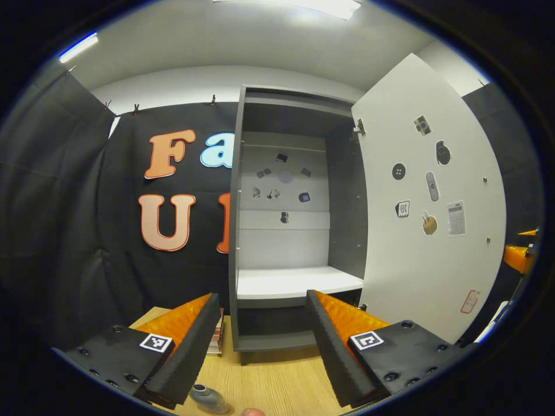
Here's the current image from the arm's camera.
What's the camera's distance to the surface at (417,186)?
29.8 centimetres
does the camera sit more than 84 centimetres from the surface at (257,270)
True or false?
false
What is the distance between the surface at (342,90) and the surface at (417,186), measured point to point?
183.3 centimetres
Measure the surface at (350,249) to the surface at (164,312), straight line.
91.0 centimetres
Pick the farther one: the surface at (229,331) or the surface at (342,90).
the surface at (342,90)
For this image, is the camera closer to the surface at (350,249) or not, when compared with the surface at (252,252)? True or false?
true
